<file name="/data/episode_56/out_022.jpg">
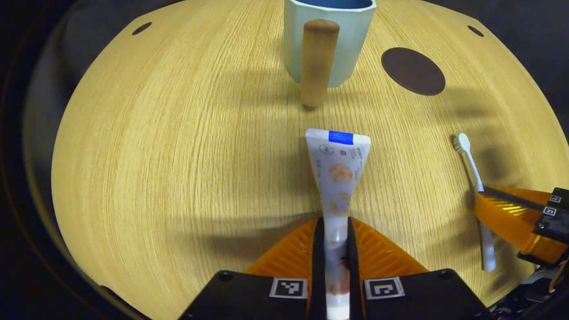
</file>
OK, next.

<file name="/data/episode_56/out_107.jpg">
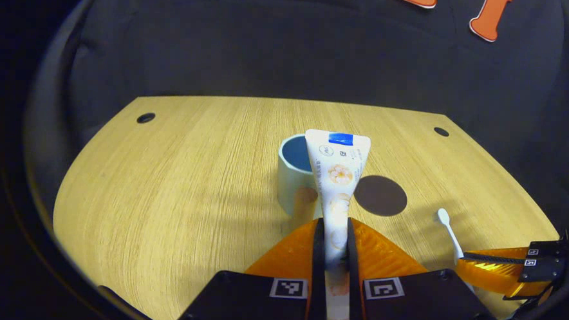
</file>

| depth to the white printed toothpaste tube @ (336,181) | 13.4 cm |
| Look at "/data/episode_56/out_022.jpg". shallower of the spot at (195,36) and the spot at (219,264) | The spot at (219,264) |
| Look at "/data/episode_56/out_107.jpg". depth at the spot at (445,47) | 37.5 cm |
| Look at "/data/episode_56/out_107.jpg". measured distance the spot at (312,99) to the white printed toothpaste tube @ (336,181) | 47.1 cm |
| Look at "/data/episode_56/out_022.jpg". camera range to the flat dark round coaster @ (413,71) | 19.3 cm |
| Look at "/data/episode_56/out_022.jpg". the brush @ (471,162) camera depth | 14.0 cm |
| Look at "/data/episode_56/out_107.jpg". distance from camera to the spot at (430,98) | 52.2 cm |
